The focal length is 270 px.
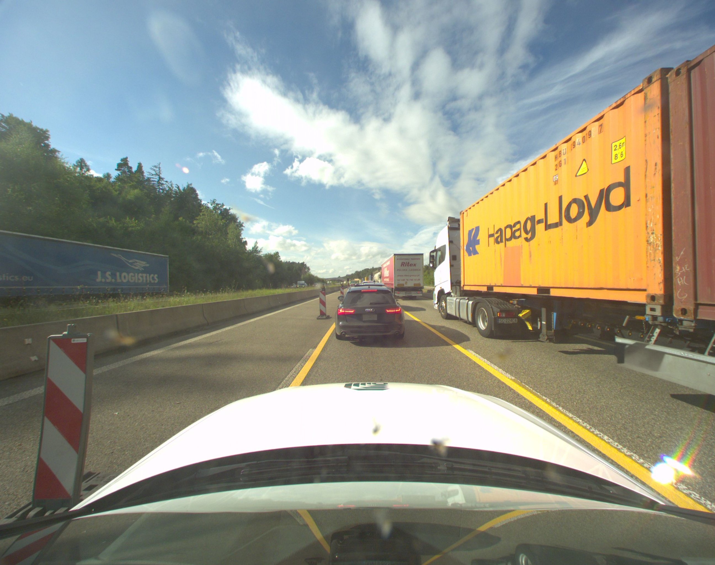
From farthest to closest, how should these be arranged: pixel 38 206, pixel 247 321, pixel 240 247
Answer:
pixel 240 247, pixel 38 206, pixel 247 321

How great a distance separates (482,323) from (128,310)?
1003 centimetres

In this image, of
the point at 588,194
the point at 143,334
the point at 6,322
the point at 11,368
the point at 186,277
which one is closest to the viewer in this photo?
the point at 588,194

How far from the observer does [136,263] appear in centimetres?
2029

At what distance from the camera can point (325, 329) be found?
8887 mm

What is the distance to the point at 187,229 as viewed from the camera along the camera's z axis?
47.3 m

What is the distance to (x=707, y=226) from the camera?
8.57ft

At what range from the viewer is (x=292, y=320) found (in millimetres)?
11277

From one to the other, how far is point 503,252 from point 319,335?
5.23 meters

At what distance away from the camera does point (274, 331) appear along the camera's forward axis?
28.0ft

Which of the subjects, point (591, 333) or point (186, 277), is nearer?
point (591, 333)

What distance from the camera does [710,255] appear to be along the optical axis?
2562 millimetres

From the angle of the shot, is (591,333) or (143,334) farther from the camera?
(143,334)

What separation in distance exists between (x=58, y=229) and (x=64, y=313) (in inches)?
1022

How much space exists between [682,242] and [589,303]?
8.98ft

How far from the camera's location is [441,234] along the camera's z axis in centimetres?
1124

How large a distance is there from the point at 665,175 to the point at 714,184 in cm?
47

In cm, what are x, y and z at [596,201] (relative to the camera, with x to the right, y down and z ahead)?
(330, -110, 377)

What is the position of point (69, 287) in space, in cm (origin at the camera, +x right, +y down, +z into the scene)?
(-1725, 39, 1574)

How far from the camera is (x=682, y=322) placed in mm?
2819

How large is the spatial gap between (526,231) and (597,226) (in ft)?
5.43

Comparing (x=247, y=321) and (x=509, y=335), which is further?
(x=247, y=321)

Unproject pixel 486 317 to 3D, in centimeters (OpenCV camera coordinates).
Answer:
(350, 101, 753)
